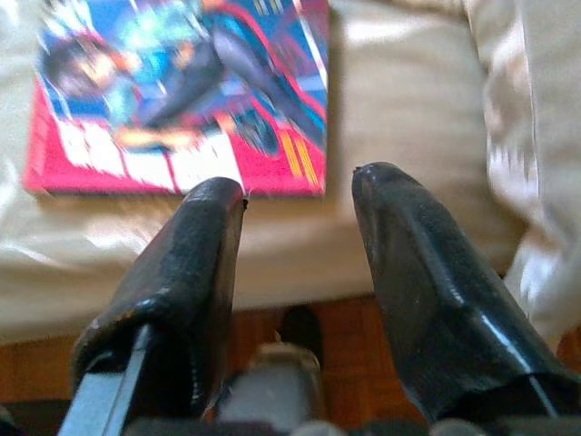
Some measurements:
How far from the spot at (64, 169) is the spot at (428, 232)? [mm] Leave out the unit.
245
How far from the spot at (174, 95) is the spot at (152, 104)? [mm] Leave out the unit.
16
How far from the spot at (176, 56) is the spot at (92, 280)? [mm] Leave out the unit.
165
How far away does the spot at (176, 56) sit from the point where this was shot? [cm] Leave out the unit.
23.9
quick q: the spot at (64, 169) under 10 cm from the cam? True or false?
False
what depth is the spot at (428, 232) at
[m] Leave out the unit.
0.064
